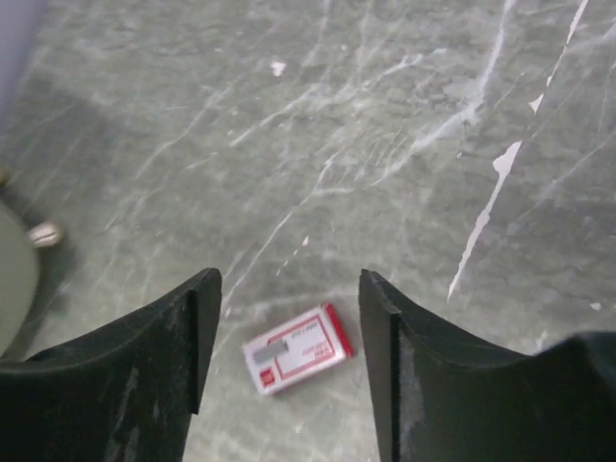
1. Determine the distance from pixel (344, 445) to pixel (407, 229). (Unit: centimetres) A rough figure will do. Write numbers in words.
Fourteen centimetres.
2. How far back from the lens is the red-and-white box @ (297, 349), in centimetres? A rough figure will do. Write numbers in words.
Twenty-seven centimetres.
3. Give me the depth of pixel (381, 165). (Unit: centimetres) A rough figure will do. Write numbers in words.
Twenty-eight centimetres.
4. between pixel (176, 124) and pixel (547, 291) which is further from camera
Pixel (176, 124).
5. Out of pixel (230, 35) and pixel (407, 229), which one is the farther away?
Pixel (230, 35).
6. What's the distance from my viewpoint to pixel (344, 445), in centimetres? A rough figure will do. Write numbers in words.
Twenty-seven centimetres.
